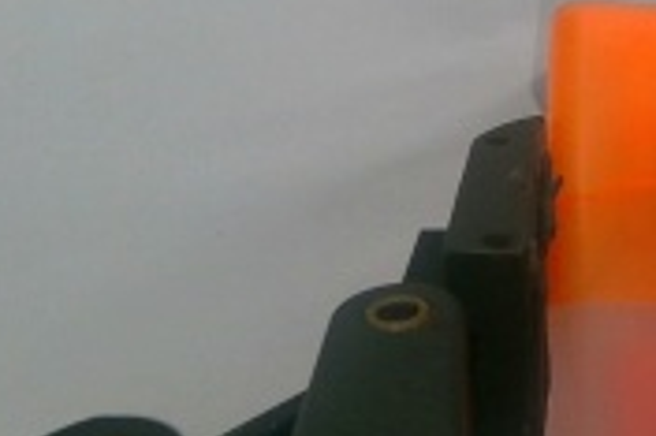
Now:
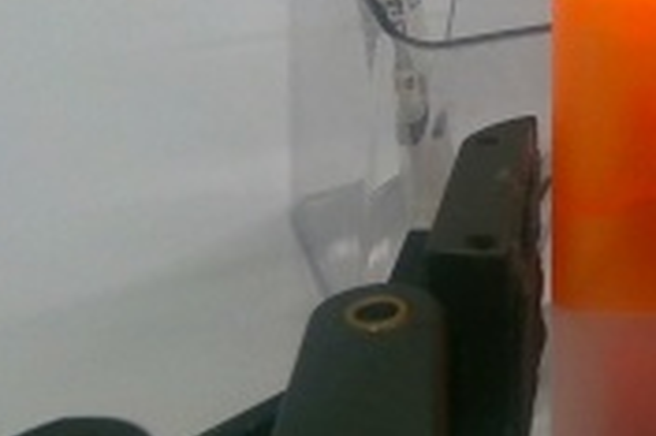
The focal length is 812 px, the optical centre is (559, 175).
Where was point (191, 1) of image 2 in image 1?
out of view
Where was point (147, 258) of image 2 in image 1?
[400, 136]
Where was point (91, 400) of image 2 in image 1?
[368, 273]
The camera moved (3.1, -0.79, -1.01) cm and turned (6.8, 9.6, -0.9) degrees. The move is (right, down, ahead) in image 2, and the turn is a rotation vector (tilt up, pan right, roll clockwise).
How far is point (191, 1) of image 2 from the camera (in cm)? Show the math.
Match in image 1: out of view, so can't triangulate
Depth ≈ 27.7 cm
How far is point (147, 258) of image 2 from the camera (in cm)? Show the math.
Match in image 1: (400, 136)
Lens distortion: small
With the camera's turn undone = (400, 136) rotated by (-6.8, -9.6, 0.9) degrees = (252, 229)
Disparity in x = 252 − 147 = 105 px
Pixels from centre = 252 − 559 = -307 px
Depth = (focal length × move right − pixels from centre × move ahead) ÷ disparity = (812 × 3.1 − (-307) × (-1.01)) ÷ 105 = (2517.2 − 310.07) ÷ 105 = 2207.13 ÷ 105 = 21.0 cm
